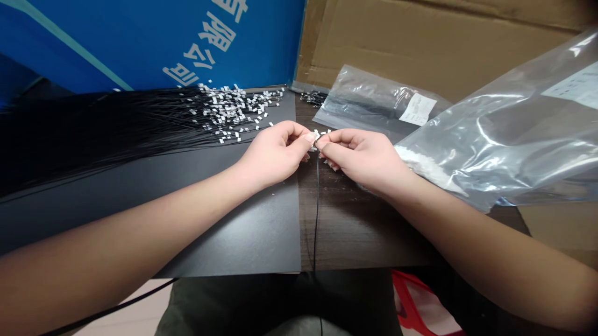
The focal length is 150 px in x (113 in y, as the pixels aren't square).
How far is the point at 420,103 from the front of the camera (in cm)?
28.7

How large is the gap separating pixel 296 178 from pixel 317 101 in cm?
24.7

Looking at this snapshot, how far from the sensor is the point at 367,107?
0.298 m

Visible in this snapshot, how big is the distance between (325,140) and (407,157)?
0.163m

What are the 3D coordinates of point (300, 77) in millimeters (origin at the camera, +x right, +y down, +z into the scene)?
(14, -255, 312)

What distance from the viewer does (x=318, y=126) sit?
0.308 meters

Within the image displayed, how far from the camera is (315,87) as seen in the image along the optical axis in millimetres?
334

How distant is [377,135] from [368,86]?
0.195m

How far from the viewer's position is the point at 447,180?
0.249m

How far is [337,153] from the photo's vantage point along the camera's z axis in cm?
17.8

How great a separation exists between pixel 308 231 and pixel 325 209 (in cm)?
4.6

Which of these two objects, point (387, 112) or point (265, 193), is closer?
point (265, 193)

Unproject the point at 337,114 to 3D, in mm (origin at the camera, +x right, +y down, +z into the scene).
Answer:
(94, -151, 314)

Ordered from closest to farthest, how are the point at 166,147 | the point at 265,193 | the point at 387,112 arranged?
the point at 265,193 → the point at 166,147 → the point at 387,112

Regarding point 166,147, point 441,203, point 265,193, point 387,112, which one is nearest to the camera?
point 441,203

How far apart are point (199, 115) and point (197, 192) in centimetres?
20.6

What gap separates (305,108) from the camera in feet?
1.093

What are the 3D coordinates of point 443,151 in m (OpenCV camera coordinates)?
(0.276, -0.041, 0.272)

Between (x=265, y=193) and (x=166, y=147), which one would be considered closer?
(x=265, y=193)

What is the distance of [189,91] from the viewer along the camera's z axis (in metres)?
0.259

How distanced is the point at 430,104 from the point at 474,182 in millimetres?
203

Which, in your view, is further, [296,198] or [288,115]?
[288,115]

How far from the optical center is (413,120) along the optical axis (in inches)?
11.30
